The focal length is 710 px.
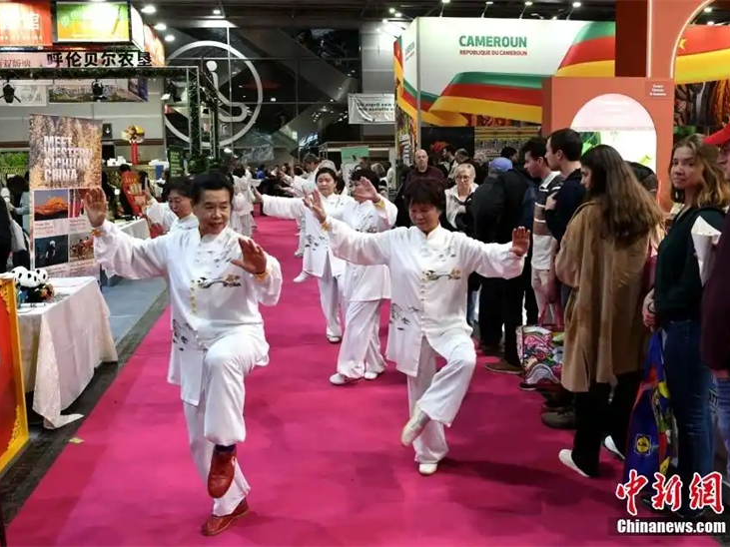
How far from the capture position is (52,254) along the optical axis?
4892 millimetres

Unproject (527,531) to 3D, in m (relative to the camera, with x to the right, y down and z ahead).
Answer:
(0.67, 1.06, 2.93)

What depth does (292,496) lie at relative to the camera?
10.8ft

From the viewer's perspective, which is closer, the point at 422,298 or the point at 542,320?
the point at 422,298

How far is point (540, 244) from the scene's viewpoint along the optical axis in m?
4.55

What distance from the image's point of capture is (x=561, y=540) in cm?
285

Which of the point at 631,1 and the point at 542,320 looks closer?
the point at 542,320

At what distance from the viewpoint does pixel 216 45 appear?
22238mm

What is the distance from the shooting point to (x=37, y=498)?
3337mm

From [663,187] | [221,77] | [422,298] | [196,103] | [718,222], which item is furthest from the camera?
[221,77]

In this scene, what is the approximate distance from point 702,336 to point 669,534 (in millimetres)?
1205

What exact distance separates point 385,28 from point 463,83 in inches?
437

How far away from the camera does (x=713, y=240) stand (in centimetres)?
235

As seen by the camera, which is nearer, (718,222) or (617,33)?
(718,222)

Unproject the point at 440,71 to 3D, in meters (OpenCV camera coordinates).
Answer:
(1.30, -3.47, 12.22)

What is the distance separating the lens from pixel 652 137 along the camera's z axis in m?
6.77

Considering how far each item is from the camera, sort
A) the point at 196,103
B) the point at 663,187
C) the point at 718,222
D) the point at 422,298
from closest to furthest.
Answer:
1. the point at 718,222
2. the point at 422,298
3. the point at 663,187
4. the point at 196,103

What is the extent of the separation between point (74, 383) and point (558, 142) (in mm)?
3400

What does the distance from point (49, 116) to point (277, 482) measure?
2.95 metres

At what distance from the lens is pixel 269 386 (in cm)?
514

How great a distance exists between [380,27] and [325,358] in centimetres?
1859

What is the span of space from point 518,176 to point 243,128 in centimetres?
1986

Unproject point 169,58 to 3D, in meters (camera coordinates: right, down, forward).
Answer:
(-5.93, -6.52, 21.60)
